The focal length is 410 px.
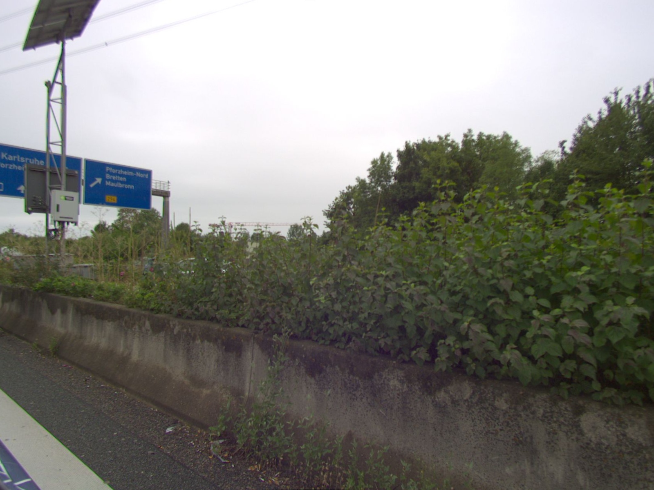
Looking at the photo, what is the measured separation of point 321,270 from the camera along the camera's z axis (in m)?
3.76

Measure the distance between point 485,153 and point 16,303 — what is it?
34636mm

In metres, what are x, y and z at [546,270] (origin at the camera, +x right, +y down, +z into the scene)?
(1.13, 0.13, 2.14)

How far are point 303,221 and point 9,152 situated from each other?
40.7m

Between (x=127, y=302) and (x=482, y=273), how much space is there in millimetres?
4504

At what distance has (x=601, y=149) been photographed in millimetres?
23369

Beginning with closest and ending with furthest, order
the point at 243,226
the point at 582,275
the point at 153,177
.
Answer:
the point at 582,275 < the point at 243,226 < the point at 153,177

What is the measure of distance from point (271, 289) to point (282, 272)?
18.2 inches

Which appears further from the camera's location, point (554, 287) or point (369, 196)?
point (369, 196)

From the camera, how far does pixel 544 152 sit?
38812 millimetres

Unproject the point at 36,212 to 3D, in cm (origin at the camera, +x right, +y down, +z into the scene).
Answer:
(-678, -75, 928)

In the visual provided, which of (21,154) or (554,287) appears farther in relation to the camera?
(21,154)

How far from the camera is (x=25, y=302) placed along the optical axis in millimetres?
7102

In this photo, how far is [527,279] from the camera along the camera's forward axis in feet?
6.58

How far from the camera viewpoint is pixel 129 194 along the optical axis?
41.1 meters

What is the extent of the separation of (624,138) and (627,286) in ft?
87.9

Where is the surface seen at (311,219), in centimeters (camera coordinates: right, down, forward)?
(-13, -21, 348)

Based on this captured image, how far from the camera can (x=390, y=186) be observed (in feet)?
121

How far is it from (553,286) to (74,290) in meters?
6.13

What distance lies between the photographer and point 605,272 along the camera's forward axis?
1983mm

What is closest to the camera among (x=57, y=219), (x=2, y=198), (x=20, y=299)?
(x=20, y=299)

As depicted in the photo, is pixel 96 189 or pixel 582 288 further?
pixel 96 189

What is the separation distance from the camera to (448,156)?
119 feet
